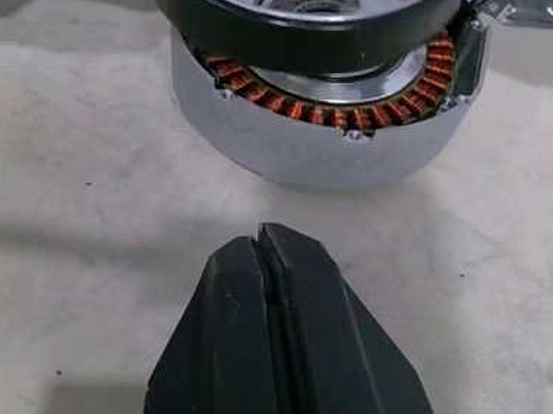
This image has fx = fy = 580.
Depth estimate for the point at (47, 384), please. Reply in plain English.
The distance between the lens and the point at (47, 384) is 12.6 centimeters.
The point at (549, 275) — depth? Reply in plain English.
Along the camera's viewing axis, the point at (549, 275) is 15.9 centimeters out.
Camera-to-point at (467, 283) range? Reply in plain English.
The camera is separated from the point at (467, 283) by 15.6 centimeters.
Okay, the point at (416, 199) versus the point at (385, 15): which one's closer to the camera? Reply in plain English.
The point at (416, 199) and the point at (385, 15) differ in depth, and the closer of them is the point at (385, 15).
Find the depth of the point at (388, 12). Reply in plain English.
Relative to the camera, the point at (388, 12) sits at a depth of 12.4 centimeters.
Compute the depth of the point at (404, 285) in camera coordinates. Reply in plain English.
In camera coordinates, the point at (404, 285) has a depth of 15.3 centimeters.
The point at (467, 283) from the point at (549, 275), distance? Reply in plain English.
Measured in 3D, the distance from the point at (467, 283) to the point at (549, 275) is 2.2 centimeters.
